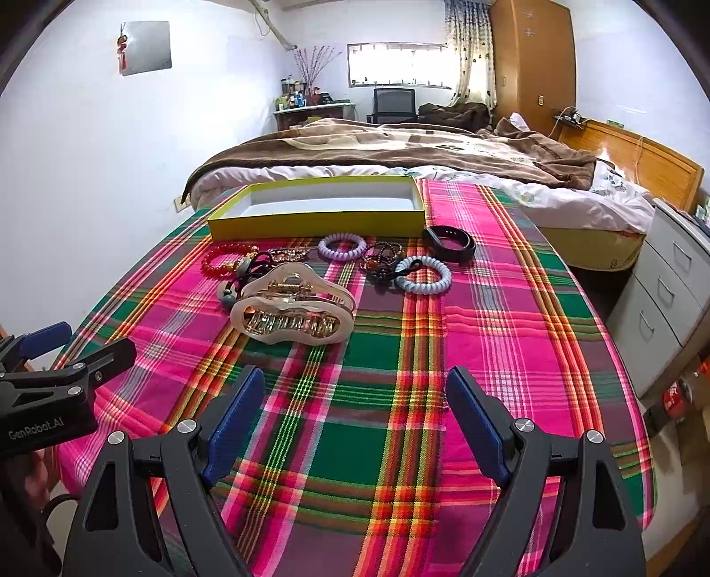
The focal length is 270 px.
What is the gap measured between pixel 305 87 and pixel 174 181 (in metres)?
1.94

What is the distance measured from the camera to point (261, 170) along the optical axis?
2.612ft

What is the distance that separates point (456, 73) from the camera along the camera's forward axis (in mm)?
1946

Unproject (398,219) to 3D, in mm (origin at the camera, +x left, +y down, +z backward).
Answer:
(-51, -87, -294)

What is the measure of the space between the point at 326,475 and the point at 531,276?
0.26 metres

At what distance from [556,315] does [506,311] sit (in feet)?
0.18

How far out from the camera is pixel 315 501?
0.362 feet

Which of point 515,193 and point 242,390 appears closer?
point 242,390

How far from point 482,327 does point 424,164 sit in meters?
0.74

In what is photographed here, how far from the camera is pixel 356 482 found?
0.389ft

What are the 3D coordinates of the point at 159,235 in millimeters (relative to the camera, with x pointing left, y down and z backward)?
(1130, -363, -1276)

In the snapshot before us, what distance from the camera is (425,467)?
121 millimetres

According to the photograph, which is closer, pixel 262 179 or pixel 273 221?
pixel 273 221

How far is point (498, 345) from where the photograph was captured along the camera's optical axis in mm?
181

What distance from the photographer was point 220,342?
19.8cm

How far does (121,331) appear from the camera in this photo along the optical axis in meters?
0.21

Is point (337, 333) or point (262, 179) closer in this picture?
point (337, 333)

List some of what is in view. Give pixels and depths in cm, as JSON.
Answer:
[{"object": "plaid cloth", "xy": [489, 319], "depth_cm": 20.1}]
